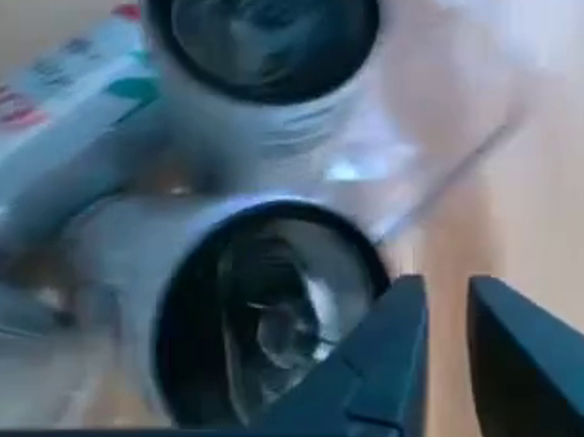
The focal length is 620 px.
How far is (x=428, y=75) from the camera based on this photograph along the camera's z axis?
323 mm

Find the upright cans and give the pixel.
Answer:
(263,318)

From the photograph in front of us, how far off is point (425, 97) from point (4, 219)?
0.656 ft

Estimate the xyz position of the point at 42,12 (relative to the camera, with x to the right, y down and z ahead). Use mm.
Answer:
(-116, -98, 310)

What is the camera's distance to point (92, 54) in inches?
9.51

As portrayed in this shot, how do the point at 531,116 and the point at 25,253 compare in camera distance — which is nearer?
the point at 25,253

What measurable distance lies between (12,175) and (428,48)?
21.0cm

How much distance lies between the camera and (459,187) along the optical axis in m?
0.309

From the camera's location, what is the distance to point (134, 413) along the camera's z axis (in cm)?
26.9

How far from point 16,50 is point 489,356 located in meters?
0.284

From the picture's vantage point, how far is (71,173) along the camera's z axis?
0.242 m

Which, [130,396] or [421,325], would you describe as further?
[130,396]

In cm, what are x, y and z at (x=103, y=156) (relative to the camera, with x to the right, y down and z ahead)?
(-7.0, -2.4, 24.7)

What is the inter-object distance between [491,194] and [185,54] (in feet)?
0.684

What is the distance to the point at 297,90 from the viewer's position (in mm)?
147

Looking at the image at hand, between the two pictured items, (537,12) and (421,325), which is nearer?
(421,325)

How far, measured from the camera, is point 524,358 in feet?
0.232

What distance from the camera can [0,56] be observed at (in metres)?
0.303
